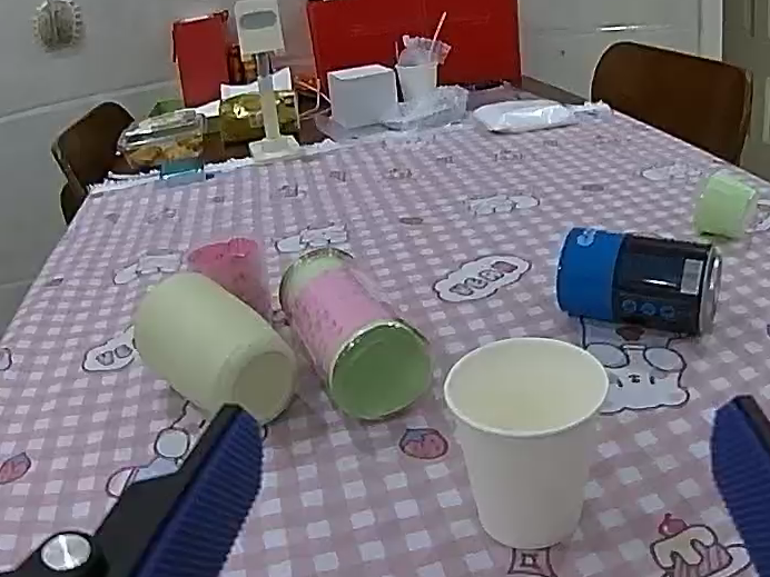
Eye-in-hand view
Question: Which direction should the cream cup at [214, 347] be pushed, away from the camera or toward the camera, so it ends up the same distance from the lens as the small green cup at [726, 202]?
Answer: away from the camera

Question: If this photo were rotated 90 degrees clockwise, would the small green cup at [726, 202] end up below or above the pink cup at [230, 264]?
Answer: below

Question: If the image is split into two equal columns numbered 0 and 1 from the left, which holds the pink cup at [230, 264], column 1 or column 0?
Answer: column 0

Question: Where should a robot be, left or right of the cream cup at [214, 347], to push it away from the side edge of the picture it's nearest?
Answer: left

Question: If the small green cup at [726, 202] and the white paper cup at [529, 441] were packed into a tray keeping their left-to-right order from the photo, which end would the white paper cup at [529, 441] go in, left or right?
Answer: left

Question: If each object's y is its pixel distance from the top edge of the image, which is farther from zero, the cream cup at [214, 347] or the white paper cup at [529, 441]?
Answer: the white paper cup

